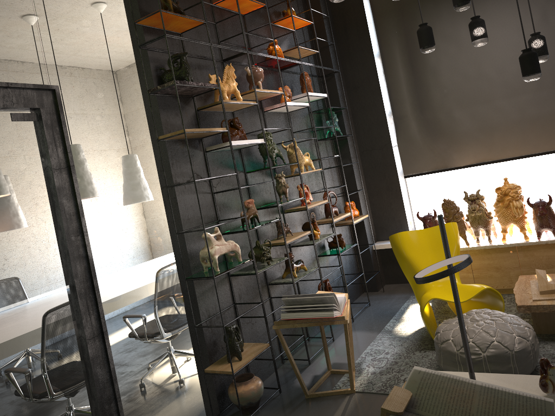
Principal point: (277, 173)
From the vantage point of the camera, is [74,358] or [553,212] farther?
[553,212]

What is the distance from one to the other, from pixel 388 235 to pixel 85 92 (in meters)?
4.19

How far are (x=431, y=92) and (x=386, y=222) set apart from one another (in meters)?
1.68

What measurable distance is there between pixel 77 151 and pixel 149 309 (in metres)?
1.13

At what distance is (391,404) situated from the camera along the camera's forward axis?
1.30 m

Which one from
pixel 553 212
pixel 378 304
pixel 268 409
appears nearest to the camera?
pixel 268 409

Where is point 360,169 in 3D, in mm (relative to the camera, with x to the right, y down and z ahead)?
(1054, -51, 6073)

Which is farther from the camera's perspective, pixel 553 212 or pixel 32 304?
pixel 553 212

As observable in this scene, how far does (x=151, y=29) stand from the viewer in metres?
3.54

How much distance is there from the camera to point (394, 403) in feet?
4.28

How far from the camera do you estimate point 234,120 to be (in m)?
3.92

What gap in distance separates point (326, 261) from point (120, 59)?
10.1ft

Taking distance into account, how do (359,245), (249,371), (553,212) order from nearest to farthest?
(249,371)
(553,212)
(359,245)

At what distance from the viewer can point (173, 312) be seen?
3340mm

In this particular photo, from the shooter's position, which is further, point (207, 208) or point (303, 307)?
point (207, 208)

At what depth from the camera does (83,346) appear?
275 cm

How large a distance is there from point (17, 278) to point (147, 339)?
3.16 ft

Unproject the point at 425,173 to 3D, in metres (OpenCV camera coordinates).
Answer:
(1.77, 0.00, 5.73)

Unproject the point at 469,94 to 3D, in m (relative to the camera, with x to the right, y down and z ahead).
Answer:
(2.16, -0.89, 5.39)

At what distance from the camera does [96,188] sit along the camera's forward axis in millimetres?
2979

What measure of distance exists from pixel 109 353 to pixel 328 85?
4.11m

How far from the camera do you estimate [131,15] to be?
3.49m

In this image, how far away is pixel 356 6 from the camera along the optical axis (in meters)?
5.96
